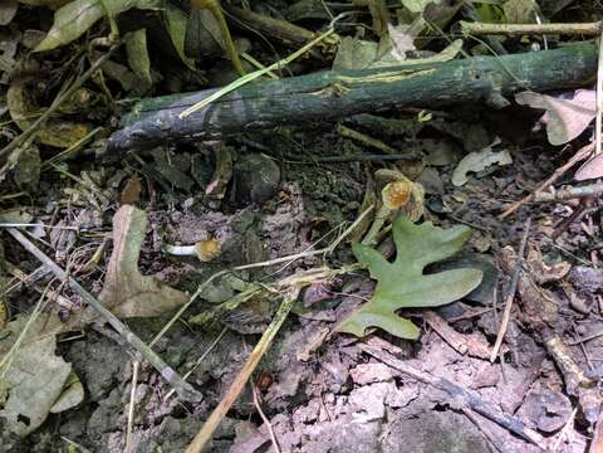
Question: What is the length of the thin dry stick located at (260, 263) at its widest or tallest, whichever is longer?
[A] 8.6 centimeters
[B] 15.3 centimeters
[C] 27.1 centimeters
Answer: B

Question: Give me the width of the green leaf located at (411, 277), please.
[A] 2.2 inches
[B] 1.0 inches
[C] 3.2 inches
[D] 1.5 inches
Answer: A

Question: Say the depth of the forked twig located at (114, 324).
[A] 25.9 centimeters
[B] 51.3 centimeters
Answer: B

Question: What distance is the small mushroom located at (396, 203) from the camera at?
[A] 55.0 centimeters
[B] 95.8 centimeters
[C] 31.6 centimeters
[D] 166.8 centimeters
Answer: A

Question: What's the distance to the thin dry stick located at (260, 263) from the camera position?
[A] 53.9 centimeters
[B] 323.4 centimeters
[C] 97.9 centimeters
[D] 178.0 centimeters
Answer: A

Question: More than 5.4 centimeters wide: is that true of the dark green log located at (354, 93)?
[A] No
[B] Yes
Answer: A

